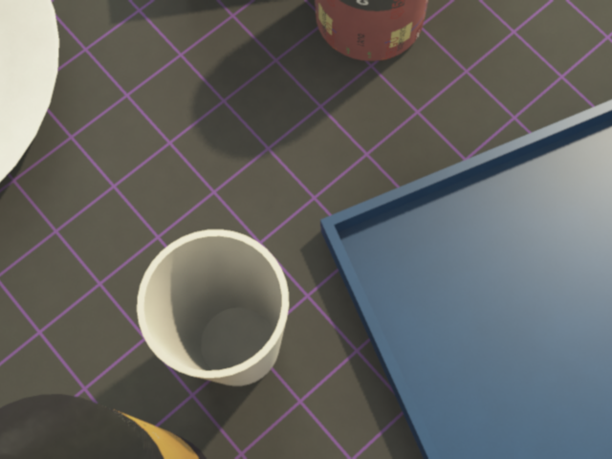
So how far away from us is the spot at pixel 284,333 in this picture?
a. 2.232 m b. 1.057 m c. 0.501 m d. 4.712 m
c
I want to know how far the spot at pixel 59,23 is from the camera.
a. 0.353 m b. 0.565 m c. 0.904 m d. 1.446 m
b
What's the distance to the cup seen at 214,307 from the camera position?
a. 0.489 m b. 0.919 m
a
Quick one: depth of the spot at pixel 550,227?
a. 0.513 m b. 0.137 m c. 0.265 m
a
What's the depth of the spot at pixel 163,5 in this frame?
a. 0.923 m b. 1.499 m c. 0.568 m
c
